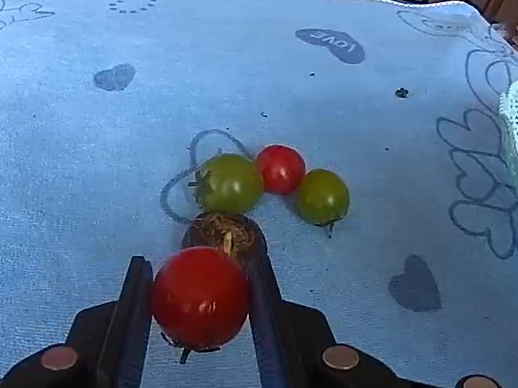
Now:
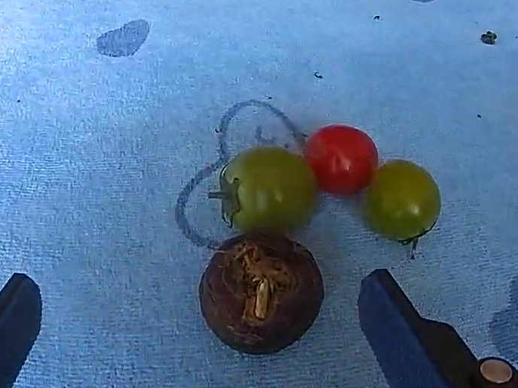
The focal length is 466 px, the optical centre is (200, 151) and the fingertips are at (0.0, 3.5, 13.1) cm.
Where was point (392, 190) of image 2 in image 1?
[315, 188]
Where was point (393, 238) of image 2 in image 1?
[316, 223]
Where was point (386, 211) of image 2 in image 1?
[311, 202]
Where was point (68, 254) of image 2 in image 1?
[82, 223]
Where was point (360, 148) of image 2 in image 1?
[294, 162]
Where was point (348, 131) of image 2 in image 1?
[286, 150]
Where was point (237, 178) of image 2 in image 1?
[208, 172]
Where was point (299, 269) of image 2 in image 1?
[252, 231]
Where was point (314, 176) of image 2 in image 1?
[261, 177]
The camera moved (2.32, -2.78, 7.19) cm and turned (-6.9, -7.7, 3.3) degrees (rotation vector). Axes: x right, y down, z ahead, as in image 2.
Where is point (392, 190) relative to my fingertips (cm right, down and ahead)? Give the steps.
Same point in image 1: (315, 188)
Lens distortion: noticeable, but triangulation still works here
With the camera's turn undone = (315, 188) rotated by (6.9, 7.7, -3.3) degrees = (384, 123)
Shift in y = 123 − 190 = -67 px
Pixels from centre = 123 − 151 = -28 px
Depth = (focal length × move down − pixels from centre × move ahead) ÷ shift = (466 × (-2.78) − (-28) × 7.19) ÷ (-67) = (-1295.48 − (-201.32)) ÷ (-67) = -1094.16 ÷ (-67) = 16.3 cm
Right of the camera ≈ 7.2 cm
Down from the camera ≈ 1.5 cm
Offset = (right, down, depth) − fingertips = (7.2, 1.5, 16.3) − (0.0, 3.5, 13.1) = (7.2, -2.0, 3.2) cm
Between the fingers? no
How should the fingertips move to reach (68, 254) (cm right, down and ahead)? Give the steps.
Same point in image 1: (82, 223)
Lens distortion: small
With the camera's turn undone = (82, 223) rotated by (6.9, 7.7, -3.3) degrees = (150, 170)
Shift in y = 170 − 254 = -84 px
Pixels from centre = 170 − 151 = 19 px
Depth = (focal length × move down − pixels from centre × move ahead) ÷ shift = (466 × (-2.78) − 19 × 7.19) ÷ (-84) = (-1295.48 − 136.61) ÷ (-84) = -1432.09 ÷ (-84) = 17.0 cm
Right of the camera ≈ -5.1 cm
Down from the camera ≈ 3.9 cm
Offset = (right, down, depth) − fingertips = (-5.1, 3.9, 17.0) − (0.0, 3.5, 13.1) = (-5.1, 0.4, 3.9) cm
Between the fingers? no
